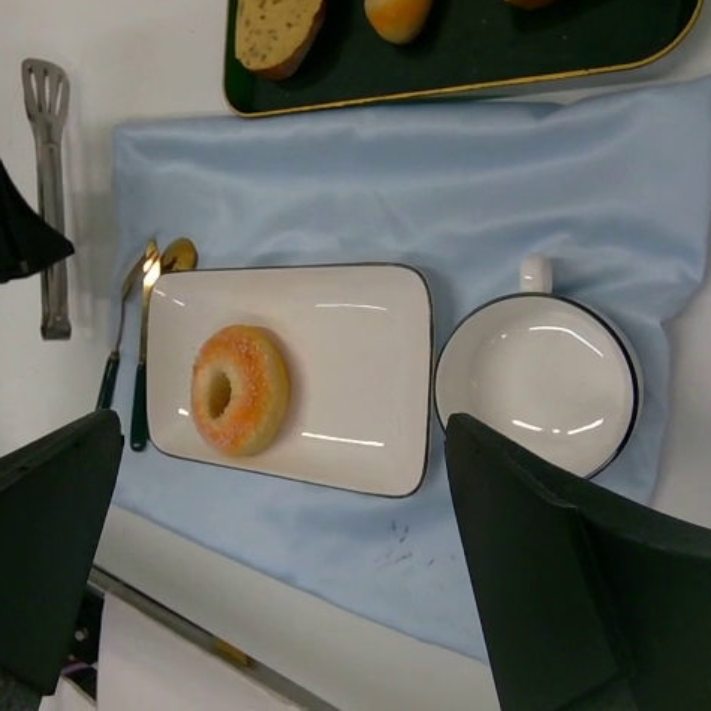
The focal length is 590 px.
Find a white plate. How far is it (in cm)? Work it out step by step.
Position in the image: (352, 325)
Endpoints: (285, 477), (293, 269)
Apparent size = sqrt((293 - 285)^2 + (477 - 269)^2) = 208 px
True size ≈ 15.2 cm
Distance = focal length * true size / apparent size = 590 * 15.2 / 208 = 43.1 cm
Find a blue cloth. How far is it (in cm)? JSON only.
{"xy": [451, 190], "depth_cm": 37.3}
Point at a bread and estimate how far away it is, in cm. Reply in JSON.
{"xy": [279, 23], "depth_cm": 42.0}
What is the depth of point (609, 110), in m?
0.314
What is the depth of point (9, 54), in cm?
64.4
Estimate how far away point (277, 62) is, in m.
0.422
